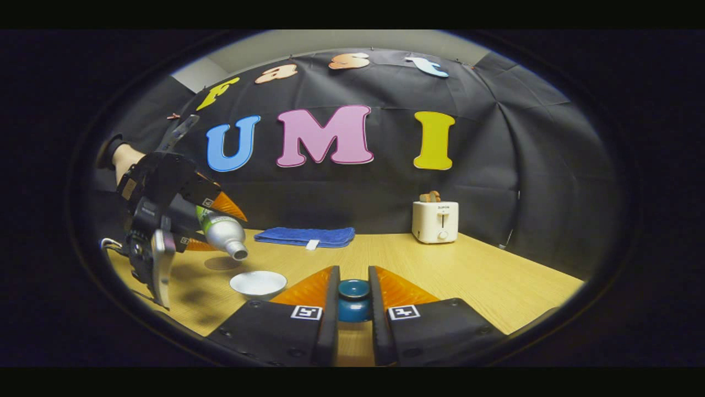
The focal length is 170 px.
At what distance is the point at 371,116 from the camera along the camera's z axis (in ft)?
1.65

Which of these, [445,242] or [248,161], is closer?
[445,242]

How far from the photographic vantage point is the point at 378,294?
90 mm

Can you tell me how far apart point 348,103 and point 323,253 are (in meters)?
0.59

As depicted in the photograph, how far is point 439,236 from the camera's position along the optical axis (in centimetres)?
45.5

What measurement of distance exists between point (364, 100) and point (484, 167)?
0.58 m

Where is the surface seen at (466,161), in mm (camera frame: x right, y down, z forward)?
(467, -235, 524)

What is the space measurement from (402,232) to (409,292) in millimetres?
588

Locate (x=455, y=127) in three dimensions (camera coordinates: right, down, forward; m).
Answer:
(0.422, -0.396, 0.487)

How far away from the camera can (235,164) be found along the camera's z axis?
0.56 m

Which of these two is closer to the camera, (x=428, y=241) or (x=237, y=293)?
(x=237, y=293)

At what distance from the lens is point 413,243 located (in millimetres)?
497

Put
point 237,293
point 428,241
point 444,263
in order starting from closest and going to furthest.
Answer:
point 237,293 < point 444,263 < point 428,241

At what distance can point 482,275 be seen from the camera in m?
0.21

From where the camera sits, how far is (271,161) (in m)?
0.56

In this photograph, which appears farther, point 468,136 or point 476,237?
point 476,237

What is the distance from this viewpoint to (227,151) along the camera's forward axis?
53.3 cm

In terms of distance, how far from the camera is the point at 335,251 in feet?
1.47

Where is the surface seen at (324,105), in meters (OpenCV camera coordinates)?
(-0.107, -0.450, 0.488)

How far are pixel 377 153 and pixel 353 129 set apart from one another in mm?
131

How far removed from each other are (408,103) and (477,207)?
552 millimetres

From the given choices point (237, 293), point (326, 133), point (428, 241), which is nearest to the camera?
point (237, 293)

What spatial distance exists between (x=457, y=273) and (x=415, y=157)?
47.0 cm
